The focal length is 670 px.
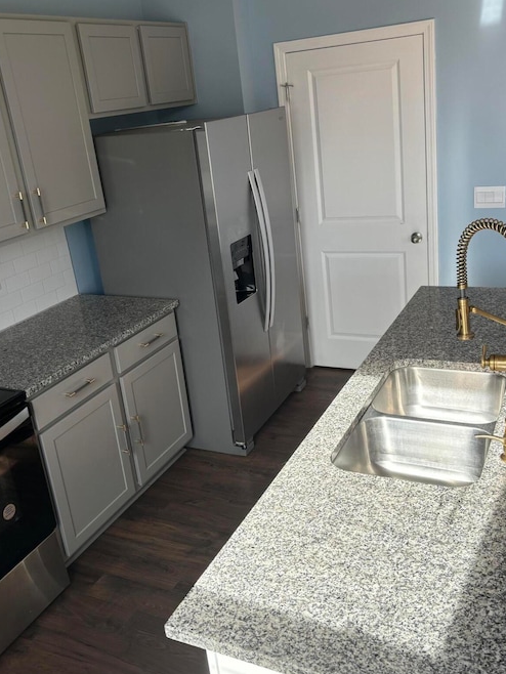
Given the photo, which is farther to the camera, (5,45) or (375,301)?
(375,301)

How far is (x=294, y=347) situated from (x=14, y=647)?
2218 millimetres

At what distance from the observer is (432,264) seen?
3.95 metres

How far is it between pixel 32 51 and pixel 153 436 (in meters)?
1.80

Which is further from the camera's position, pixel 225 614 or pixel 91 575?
pixel 91 575

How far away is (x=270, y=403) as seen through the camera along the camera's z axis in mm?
3805

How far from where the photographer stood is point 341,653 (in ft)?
3.60

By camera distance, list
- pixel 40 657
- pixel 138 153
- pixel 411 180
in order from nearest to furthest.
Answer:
pixel 40 657 < pixel 138 153 < pixel 411 180

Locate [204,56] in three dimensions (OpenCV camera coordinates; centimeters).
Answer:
(-28, -164, 388)

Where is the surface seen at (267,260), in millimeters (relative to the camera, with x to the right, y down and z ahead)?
(78, -399, 3488)

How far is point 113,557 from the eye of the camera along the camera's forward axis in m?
2.86

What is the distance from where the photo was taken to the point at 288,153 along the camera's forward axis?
380 cm

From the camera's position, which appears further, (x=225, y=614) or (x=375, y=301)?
(x=375, y=301)

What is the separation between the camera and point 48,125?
2.83 meters

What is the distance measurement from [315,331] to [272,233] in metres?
0.97

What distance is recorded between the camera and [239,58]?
380 centimetres

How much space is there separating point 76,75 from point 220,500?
6.75 feet

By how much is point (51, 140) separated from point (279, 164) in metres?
1.33

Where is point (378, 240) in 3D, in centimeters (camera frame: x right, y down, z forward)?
(76, -58, 403)

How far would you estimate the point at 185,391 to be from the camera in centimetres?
353

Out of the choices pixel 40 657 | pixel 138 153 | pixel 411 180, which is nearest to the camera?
pixel 40 657

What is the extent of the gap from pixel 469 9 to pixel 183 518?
2.91 meters

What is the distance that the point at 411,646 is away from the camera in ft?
3.57
